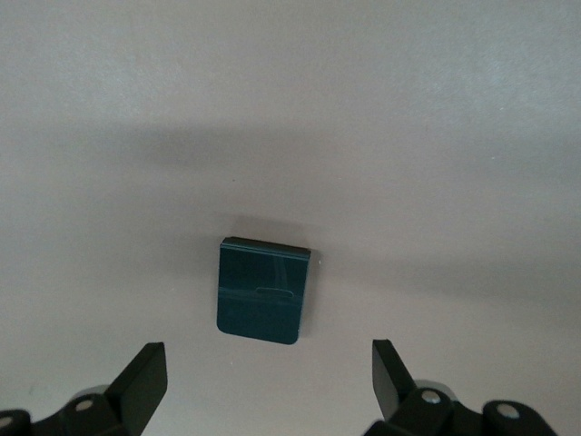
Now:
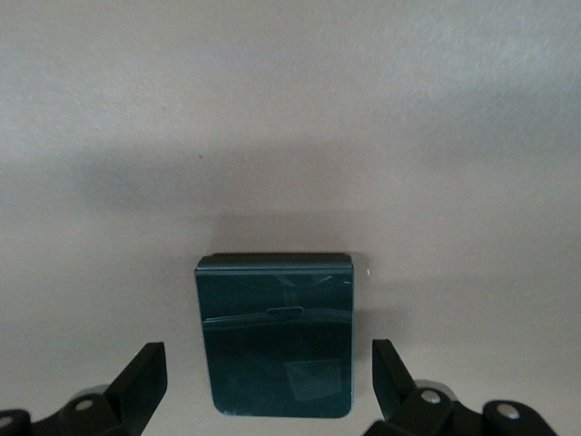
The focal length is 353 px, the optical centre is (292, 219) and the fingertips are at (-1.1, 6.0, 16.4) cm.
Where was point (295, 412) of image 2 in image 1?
[265, 337]
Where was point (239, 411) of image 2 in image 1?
[232, 332]
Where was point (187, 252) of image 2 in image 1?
[213, 233]
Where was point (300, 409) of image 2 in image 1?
[268, 335]
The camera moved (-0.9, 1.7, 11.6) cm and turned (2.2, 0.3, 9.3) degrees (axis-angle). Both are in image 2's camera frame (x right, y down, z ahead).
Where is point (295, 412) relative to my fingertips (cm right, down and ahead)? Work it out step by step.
Same point in image 1: (265, 337)
Lens distortion: small
Corrected for the turn = (265, 337) rotated by (-2.2, -0.3, -9.3) degrees = (284, 355)
Disparity in y = 355 − 412 = -57 px
Pixels from centre = 355 − 219 = 136 px
Depth = (focal length × move down − pixels from centre × move ahead) / disparity = (353 × 1.7 − 136 × 11.6) / (-57) = (600.1 − 1577.6) / (-57) = -977.5 / (-57) = 17.1 cm
Right of the camera = (x − centre x) × depth / focal length = (295 − 292) × 17.1 / 353 = 0.1 cm
Down from the camera = (y − centre y) × depth / focal length = (412 − 219) × 17.1 / 353 = 9.3 cm
Offset = (right, down, depth) − fingertips = (0.1, 9.3, 17.1) − (-1.1, 6.0, 16.4) = (1.2, 3.3, 0.7) cm
Between the fingers? no
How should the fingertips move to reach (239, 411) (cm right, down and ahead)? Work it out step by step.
Same point in image 1: (232, 332)
Lens distortion: small
Corrected for the turn = (232, 332) rotated by (-2.2, -0.3, -9.3) degrees = (250, 356)
Disparity in y = 356 − 411 = -55 px
Pixels from centre = 356 − 219 = 137 px
Depth = (focal length × move down − pixels from centre × move ahead) / disparity = (353 × 1.7 − 137 × 11.6) / (-55) = (600.1 − 1589.2) / (-55) = -989.1 / (-55) = 18.0 cm
Right of the camera = (x − centre x) × depth / focal length = (239 − 292) × 18.0 / 353 = -2.7 cm
Down from the camera = (y − centre y) × depth / focal length = (411 − 219) × 18.0 / 353 = 9.8 cm
Offset = (right, down, depth) − fingertips = (-2.7, 9.8, 18.0) − (-1.1, 6.0, 16.4) = (-1.6, 3.8, 1.6) cm
Between the fingers? no
